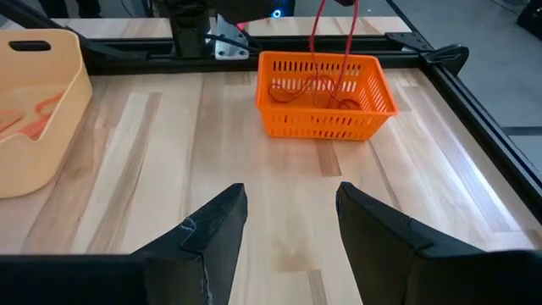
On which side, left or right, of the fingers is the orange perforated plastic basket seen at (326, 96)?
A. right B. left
A
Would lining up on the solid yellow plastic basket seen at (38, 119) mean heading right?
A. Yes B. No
B
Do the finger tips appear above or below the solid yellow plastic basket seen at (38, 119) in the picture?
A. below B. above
A
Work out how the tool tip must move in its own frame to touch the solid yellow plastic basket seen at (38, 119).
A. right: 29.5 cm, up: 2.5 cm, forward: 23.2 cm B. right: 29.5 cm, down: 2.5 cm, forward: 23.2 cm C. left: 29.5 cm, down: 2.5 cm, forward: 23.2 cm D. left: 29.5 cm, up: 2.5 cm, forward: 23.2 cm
C
